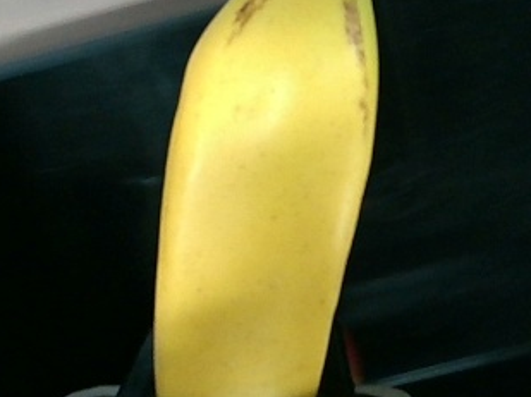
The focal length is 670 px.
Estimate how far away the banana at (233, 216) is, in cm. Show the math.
True span ≈ 3.3 cm
Edges: (162, 204), (352, 236)
Span in the image = √((352 - 162)² + (236 - 204)²) = 193 px
Depth = focal length × true span / span in the image = 670 × 3.3 / 193 = 11.5 cm
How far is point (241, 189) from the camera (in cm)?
10.8
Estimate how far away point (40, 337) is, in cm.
28.1
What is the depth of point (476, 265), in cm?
31.9
